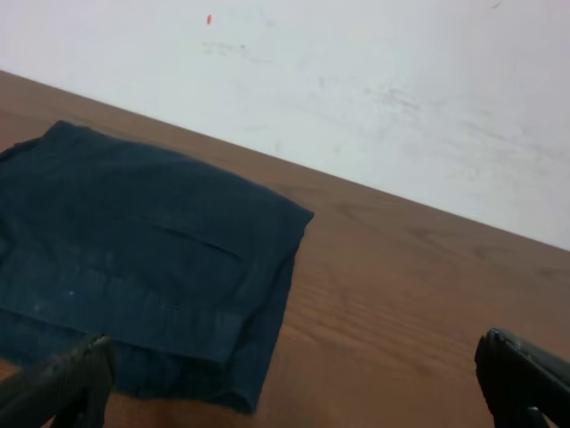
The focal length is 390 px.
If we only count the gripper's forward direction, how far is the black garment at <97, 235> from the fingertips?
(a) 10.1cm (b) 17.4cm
b
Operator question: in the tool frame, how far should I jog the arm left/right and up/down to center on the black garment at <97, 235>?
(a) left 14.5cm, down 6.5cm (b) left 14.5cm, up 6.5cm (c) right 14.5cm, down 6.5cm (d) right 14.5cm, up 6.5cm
a
